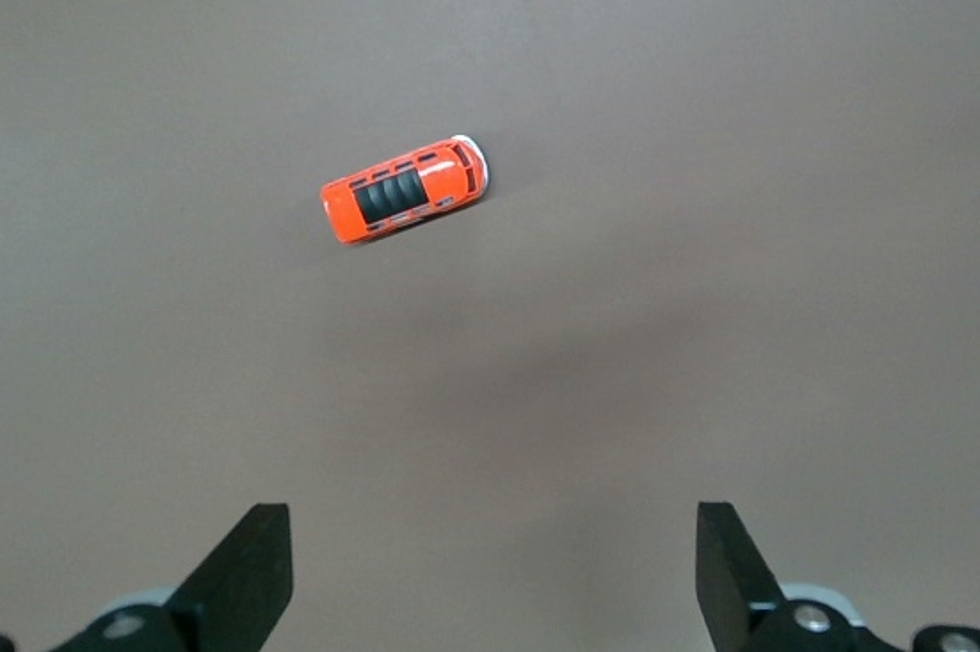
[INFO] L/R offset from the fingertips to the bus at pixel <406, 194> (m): 0.09 left
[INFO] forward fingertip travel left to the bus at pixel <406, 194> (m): 0.35
